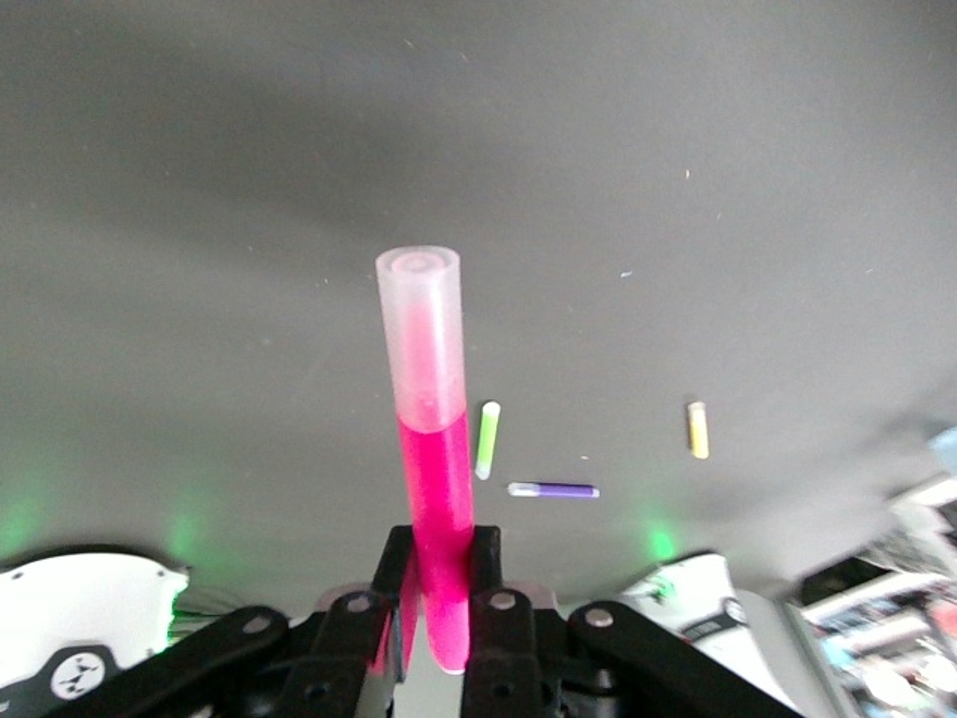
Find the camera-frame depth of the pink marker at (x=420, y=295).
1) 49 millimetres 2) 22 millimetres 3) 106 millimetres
3)
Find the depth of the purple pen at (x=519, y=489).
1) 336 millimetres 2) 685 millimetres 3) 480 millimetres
2)
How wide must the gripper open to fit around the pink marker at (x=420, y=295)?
15 millimetres
